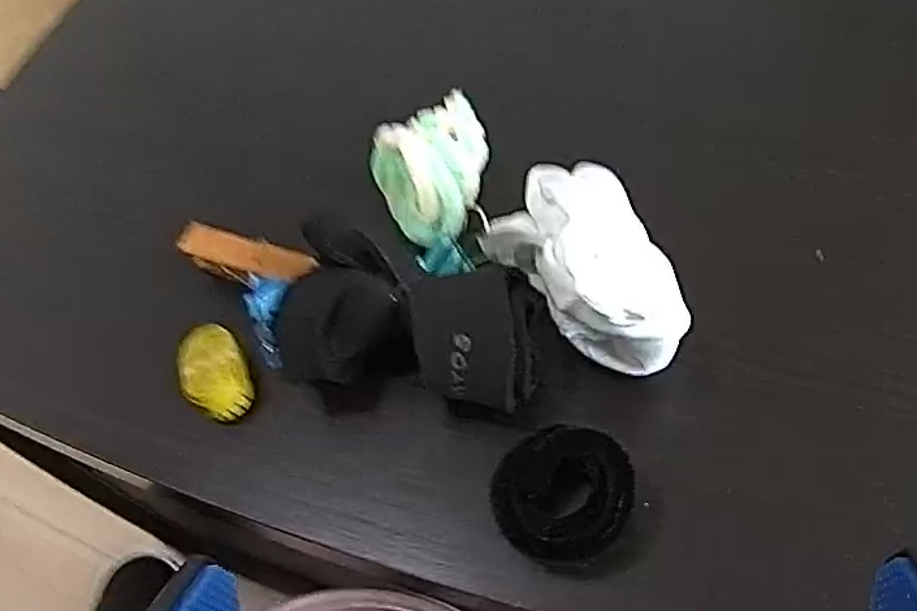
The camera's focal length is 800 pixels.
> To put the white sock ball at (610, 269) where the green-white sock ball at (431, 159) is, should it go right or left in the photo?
Left.
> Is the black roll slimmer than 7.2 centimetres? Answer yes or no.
Yes.
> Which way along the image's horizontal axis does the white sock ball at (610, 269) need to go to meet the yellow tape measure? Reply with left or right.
Left.
